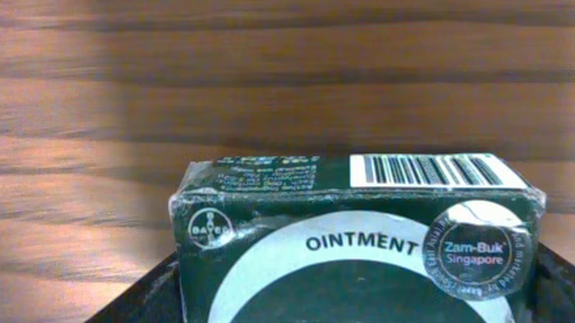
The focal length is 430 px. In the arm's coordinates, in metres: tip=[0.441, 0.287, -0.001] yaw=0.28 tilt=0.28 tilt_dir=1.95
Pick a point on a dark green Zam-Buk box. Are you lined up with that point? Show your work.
Dark green Zam-Buk box: at (357, 255)
Spot straight below the gripper: (343, 274)
Offset right in the picture ≈ 0.004 m
Offset up in the picture ≈ 0.018 m
Picture right, in the arm's axes = (cos(yaw), sin(yaw)) = (cos(0.28), sin(0.28)) = (0.961, 0.276)
Picture up, in the arm's axes = (-sin(yaw), cos(yaw)) = (-0.276, 0.961)
Move = offset right × picture right + offset up × picture up = 0.004 × (0.961, 0.276) + 0.018 × (-0.276, 0.961) = (-0.001, 0.018) m
Target = tip + move = (0.441, 0.287) + (-0.001, 0.018) = (0.440, 0.305) m
Length of the move = √((-0.001)² + 0.018²) = 0.018 m
Lined up (within 0.02 m)? 0.018 < 0.02, so yes
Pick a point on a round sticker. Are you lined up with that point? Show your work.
Round sticker: at (477, 255)
Spot straight below the gripper: (343, 274)
Offset right in the picture ≈ 0.023 m
Offset up in the picture ≈ 0.017 m
Picture right, in the arm's axes = (cos(yaw), sin(yaw)) = (cos(0.28), sin(0.28)) = (0.961, 0.276)
Picture up, in the arm's axes = (-sin(yaw), cos(yaw)) = (-0.276, 0.961)
Move = offset right × picture right + offset up × picture up = 0.023 × (0.961, 0.276) + 0.017 × (-0.276, 0.961) = (0.017, 0.023) m
Target = tip + move = (0.441, 0.287) + (0.017, 0.023) = (0.458, 0.310) m
Length of the move = √(0.017² + 0.023²) = 0.029 m
Lined up (within 0.02 m)? 0.029 ≥ 0.02, so no
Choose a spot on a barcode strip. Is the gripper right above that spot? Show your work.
Barcode strip: at (457, 171)
Spot straight below the gripper: (343, 274)
Offset right in the picture ≈ 0.022 m
Offset up in the picture ≈ 0.028 m
Picture right, in the arm's axes = (cos(yaw), sin(yaw)) = (cos(0.28), sin(0.28)) = (0.961, 0.276)
Picture up, in the arm's axes = (-sin(yaw), cos(yaw)) = (-0.276, 0.961)
Move = offset right × picture right + offset up × picture up = 0.022 × (0.961, 0.276) + 0.028 × (-0.276, 0.961) = (0.013, 0.033) m
Target = tip + move = (0.441, 0.287) + (0.013, 0.033) = (0.454, 0.320) m
Length of the move = √(0.013² + 0.033²) = 0.035 m
Lined up (within 0.02 m)? 0.035 ≥ 0.02, so no
